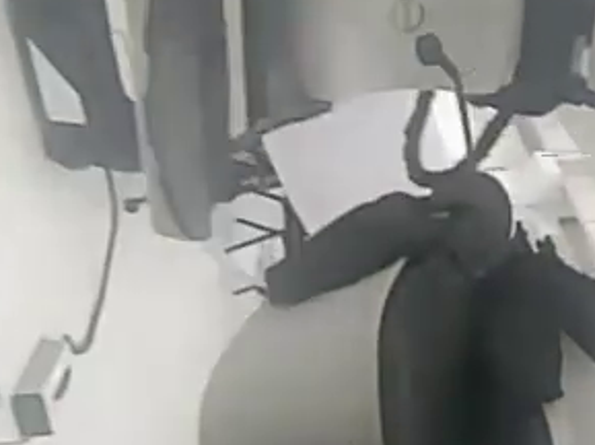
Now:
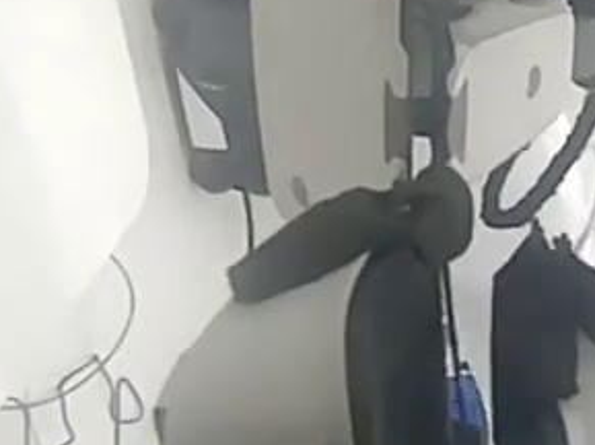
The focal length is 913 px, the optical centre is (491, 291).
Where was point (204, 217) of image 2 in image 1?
[62, 195]
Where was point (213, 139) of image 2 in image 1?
[70, 112]
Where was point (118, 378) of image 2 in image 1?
out of view
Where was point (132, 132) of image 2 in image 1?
out of view
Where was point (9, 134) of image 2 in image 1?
out of view
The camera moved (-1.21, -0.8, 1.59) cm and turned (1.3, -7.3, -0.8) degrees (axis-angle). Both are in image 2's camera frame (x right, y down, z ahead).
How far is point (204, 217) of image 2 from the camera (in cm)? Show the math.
In image 1: (62, 195)
Lens distortion: small
With the camera's turn undone = (62, 195) rotated by (-1.3, 7.3, 0.8) degrees = (199, 215)
Parallax in x = 199 - 204 = -5 px, too small to triangulate
Depth by eye ≈ 276.2 cm
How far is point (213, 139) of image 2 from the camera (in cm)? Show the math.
In image 1: (70, 112)
Lens distortion: small
With the camera's turn undone = (70, 112) rotated by (-1.3, 7.3, 0.8) degrees = (208, 137)
Parallax in x = 208 - 213 = -5 px, too small to triangulate
Depth by eye ≈ 260.6 cm
